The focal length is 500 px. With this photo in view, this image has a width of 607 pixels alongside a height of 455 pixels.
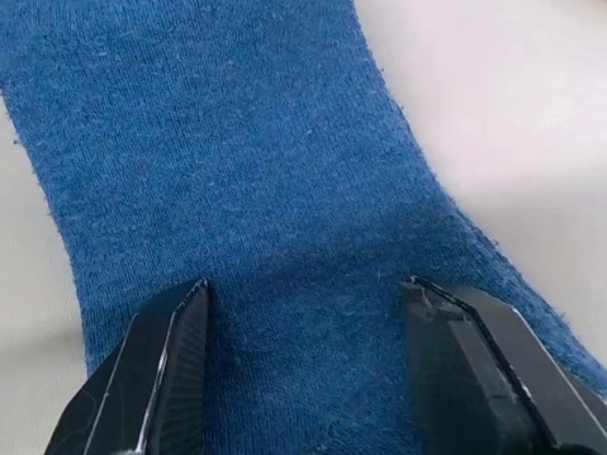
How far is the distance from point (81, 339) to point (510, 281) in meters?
0.086

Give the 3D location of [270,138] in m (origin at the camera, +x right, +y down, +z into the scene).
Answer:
(-0.007, -0.019, 0.107)

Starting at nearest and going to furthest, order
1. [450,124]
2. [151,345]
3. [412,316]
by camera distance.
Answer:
1. [151,345]
2. [412,316]
3. [450,124]

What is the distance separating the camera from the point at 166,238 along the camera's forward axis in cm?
9.7

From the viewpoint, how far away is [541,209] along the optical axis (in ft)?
0.382

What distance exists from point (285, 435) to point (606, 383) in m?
0.061

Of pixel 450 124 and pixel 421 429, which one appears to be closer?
pixel 421 429

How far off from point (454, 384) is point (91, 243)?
7.1 centimetres

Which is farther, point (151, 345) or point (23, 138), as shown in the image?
point (23, 138)

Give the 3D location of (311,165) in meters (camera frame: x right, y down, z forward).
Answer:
(0.001, -0.013, 0.106)

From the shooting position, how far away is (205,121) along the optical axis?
0.105 metres

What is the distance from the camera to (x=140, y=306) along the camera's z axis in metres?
0.093

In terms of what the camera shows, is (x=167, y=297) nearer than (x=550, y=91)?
Yes

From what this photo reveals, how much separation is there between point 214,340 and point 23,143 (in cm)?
5.8

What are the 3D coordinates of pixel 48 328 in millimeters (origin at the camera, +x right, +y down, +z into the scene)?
(-51, 20, 95)

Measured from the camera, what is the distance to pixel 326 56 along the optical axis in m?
0.114

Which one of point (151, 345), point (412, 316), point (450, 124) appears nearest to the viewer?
point (151, 345)

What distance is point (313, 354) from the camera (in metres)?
0.095

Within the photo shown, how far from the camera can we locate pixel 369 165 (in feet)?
0.353

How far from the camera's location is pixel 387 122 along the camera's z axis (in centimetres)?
11.3

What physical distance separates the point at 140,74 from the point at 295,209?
0.044 m

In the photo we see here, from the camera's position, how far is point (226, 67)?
10.9cm

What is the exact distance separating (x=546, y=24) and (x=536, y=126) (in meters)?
0.039
